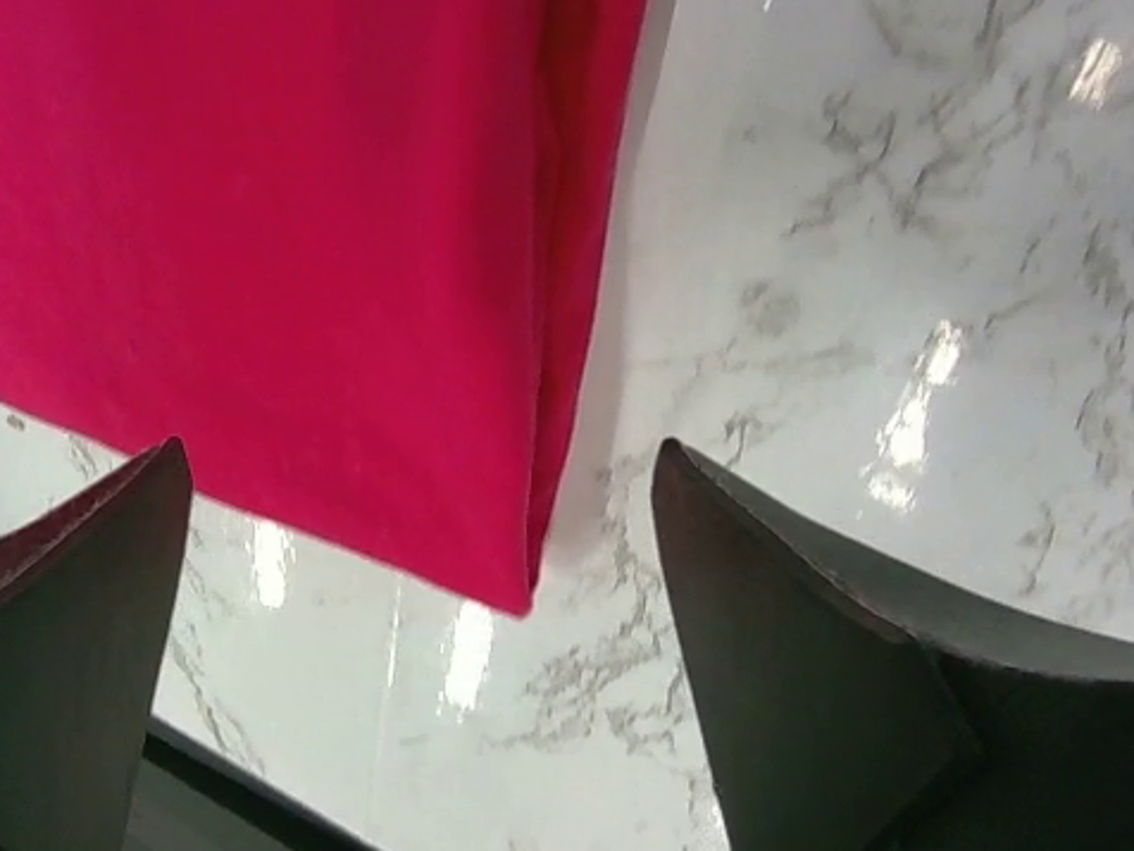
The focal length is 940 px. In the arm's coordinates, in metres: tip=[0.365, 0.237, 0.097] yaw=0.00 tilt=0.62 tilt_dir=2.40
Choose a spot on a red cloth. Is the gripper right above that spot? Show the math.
Red cloth: at (232, 65)
Spot straight below the gripper: (568, 308)
Offset right in the picture ~ -0.077 m
Offset up in the picture ~ 0.048 m
Picture right, in the arm's axes = (cos(yaw), sin(yaw)) = (cos(0.00), sin(0.00)) = (1.000, 0.000)
Picture up, in the arm's axes = (-sin(yaw), cos(yaw)) = (0.000, 1.000)
Move = offset right * picture right + offset up * picture up = -0.077 * (1.000, 0.000) + 0.048 * (0.000, 1.000) = (-0.077, 0.048) m
New position = tip + move = (0.365, 0.237) + (-0.077, 0.048) = (0.288, 0.285) m
Distance to move = sqrt((-0.077)**2 + 0.048**2) = 0.091 m
Lined up (within 0.02 m)? 0.091 >= 0.02, so no
